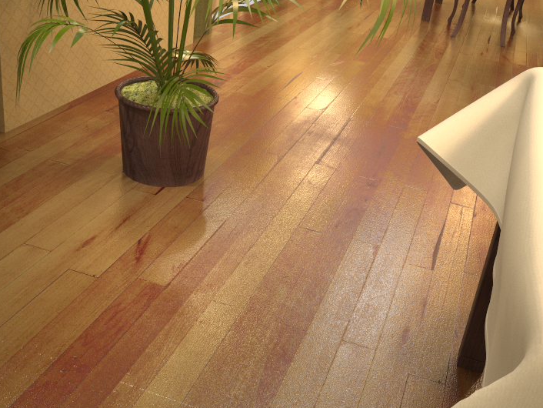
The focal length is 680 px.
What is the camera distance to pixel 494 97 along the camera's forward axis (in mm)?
1361

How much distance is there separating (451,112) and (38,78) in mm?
1966

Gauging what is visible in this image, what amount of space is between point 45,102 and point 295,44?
1.90 meters

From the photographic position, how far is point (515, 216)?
84cm

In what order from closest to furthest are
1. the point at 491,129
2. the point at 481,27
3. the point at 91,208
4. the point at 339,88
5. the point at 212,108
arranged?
the point at 491,129 < the point at 91,208 < the point at 212,108 < the point at 339,88 < the point at 481,27

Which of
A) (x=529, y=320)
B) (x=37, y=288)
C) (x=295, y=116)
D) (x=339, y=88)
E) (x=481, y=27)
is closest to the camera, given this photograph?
(x=529, y=320)

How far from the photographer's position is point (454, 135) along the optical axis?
1355mm

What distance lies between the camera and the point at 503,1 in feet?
21.8

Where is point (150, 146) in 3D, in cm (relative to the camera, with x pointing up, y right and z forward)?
(19, -40, 227)

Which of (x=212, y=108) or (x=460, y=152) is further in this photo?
(x=212, y=108)

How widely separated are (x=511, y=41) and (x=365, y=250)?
3562 mm

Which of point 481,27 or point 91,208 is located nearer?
point 91,208

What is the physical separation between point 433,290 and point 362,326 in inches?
12.0

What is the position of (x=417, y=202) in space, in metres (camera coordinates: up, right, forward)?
(0.01, 0.53, 2.47)

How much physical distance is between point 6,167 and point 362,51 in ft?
8.42

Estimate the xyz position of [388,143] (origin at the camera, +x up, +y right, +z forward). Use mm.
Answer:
(262, 506, 2943)

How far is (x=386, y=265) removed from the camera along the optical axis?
6.77 feet

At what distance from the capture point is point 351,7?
5.49m

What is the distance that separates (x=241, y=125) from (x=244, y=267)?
110 cm

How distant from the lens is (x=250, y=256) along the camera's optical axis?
202cm

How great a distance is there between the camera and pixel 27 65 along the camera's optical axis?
261 centimetres

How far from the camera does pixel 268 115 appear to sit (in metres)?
3.07
